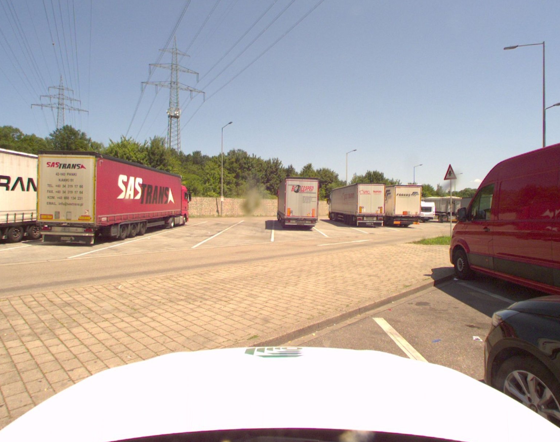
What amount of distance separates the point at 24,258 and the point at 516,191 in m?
14.1

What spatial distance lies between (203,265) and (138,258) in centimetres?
320

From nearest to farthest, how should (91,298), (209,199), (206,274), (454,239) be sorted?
1. (91,298)
2. (206,274)
3. (454,239)
4. (209,199)

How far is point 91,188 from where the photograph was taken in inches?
567

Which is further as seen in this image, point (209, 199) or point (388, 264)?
point (209, 199)

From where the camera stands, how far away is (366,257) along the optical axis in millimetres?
10984

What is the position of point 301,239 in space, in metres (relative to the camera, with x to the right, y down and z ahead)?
(1.19, 1.04, 20.64)

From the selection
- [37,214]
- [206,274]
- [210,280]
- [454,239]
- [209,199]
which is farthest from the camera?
[209,199]

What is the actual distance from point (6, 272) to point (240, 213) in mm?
42149

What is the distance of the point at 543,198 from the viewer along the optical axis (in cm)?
551

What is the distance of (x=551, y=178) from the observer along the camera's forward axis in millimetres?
5358

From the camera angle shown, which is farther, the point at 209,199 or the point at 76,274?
the point at 209,199

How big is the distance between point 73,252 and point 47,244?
10.0 ft

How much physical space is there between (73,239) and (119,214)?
2.53 metres

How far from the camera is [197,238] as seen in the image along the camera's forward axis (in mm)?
19489

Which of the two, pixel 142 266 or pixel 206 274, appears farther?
pixel 142 266

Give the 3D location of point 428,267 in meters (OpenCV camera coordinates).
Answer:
(3.73, 1.17, 9.12)

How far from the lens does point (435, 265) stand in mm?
9489

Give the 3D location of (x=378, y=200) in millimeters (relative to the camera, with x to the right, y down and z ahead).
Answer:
(8813, -1801, 32178)

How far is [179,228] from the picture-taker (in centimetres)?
2613

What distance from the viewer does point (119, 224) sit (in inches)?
675

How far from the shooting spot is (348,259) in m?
10.5

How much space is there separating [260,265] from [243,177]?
158 feet
